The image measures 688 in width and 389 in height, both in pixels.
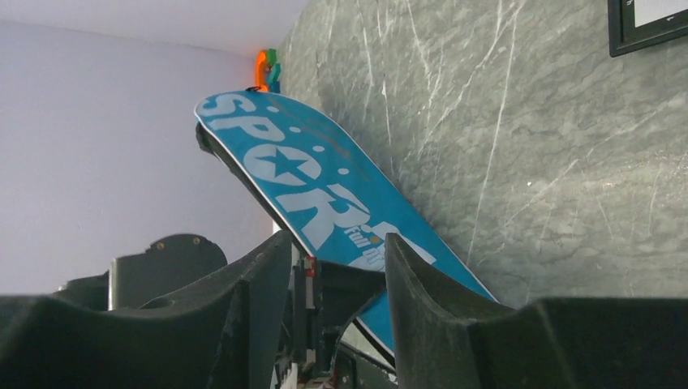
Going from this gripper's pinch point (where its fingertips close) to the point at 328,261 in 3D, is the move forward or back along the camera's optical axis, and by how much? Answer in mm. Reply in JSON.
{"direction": "forward", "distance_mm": 186}

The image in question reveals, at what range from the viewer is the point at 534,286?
0.326 m

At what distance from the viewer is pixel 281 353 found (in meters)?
0.275

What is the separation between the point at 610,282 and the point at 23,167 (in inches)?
39.64

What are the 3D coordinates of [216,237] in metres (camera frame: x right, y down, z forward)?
(-0.345, 0.116, 0.902)

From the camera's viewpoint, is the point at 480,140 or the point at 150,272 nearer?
the point at 150,272

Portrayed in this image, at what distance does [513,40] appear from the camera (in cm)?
33.7

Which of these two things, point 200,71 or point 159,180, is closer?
point 159,180

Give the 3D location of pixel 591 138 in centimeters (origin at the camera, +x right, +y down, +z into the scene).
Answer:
(19.3, -4.3, 27.9)

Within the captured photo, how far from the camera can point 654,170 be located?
0.245 metres

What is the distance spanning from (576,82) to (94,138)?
36.42 inches

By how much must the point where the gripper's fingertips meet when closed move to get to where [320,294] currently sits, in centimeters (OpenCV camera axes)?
(-2.1, 7.1, 15.9)

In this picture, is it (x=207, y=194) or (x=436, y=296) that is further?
(x=207, y=194)

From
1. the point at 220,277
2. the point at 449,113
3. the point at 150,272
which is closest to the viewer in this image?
the point at 220,277

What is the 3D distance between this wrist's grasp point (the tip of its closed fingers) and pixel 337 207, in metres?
0.258

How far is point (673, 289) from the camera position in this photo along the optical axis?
238 millimetres

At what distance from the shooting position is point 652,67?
243 mm

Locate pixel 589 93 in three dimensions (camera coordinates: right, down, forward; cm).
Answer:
(19.2, -8.0, 27.9)

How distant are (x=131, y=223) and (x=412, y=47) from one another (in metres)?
0.736

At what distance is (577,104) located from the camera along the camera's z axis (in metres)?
0.288

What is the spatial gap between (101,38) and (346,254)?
863mm

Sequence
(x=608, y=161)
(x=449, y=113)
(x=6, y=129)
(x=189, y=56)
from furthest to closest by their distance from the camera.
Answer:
(x=189, y=56) → (x=6, y=129) → (x=449, y=113) → (x=608, y=161)

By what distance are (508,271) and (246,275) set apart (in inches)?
12.69

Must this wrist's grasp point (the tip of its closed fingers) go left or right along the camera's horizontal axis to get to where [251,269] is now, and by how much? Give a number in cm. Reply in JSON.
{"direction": "left", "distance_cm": 2.2}

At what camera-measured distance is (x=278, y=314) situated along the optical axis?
12.4 centimetres

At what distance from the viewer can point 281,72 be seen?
922 millimetres

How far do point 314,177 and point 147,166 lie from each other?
24.02 inches
